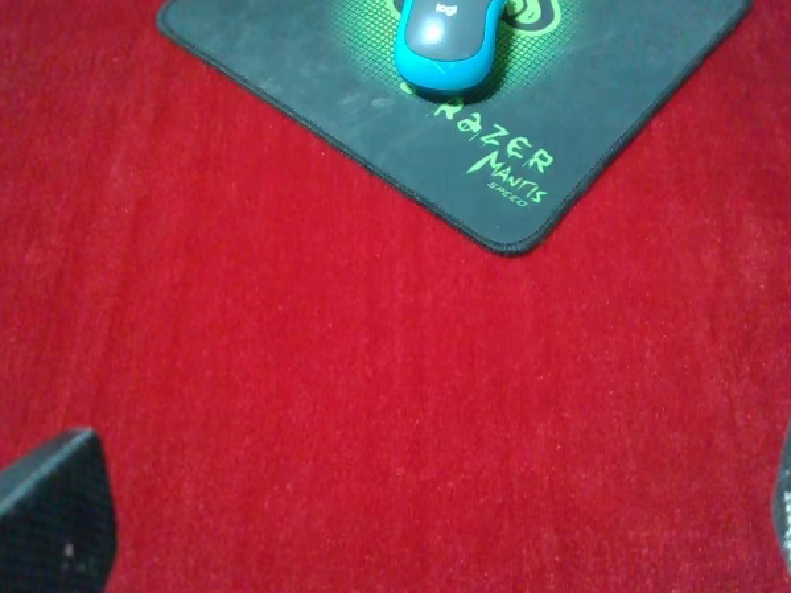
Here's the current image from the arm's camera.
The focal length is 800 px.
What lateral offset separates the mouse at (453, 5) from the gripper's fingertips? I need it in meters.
Roughly 0.020 meters to the right.
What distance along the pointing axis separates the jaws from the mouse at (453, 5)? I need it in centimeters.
35.0 centimeters along the approach axis.
